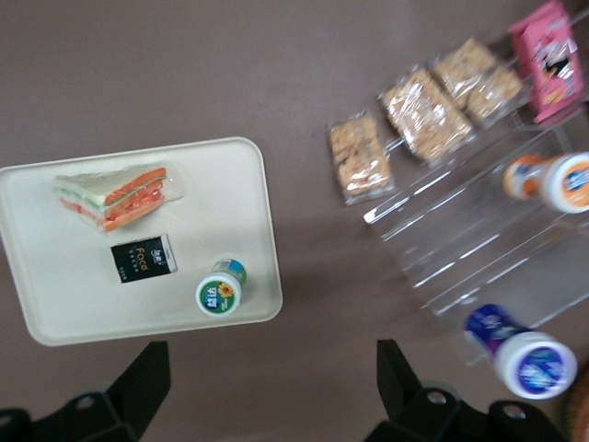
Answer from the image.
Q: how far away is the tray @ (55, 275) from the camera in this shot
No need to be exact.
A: I'd estimate 51 cm.
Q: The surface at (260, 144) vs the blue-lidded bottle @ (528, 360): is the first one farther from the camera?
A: yes
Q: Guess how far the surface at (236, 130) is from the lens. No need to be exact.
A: Maybe 48 cm.
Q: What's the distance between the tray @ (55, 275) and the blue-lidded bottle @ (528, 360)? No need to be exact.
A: Just about 59 cm.
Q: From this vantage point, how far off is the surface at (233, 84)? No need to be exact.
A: It's 47 cm away.
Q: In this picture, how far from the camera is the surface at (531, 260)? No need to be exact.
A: The depth is 51 cm.
